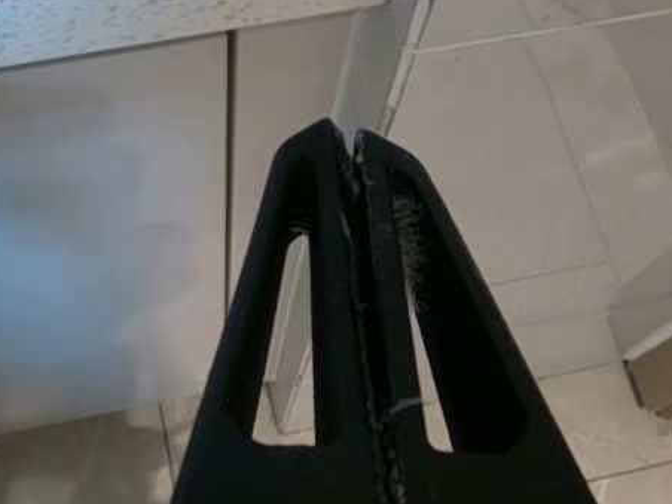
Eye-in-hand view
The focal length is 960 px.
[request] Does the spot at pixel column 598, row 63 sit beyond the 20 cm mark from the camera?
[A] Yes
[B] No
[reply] A
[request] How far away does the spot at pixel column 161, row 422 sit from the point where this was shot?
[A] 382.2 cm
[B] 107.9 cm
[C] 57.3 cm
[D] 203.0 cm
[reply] B
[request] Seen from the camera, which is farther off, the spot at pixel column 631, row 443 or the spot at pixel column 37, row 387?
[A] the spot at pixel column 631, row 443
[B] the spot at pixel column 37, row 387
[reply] A
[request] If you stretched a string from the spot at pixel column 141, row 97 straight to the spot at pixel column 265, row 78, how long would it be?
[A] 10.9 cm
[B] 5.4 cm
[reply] B
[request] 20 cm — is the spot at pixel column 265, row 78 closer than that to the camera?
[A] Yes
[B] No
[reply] B
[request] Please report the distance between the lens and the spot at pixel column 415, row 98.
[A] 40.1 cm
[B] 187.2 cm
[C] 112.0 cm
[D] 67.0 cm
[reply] A
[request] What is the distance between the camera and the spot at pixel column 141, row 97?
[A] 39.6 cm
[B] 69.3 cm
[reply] A
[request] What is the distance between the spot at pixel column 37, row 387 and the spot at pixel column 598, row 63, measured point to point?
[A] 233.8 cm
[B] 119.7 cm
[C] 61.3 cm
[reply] C
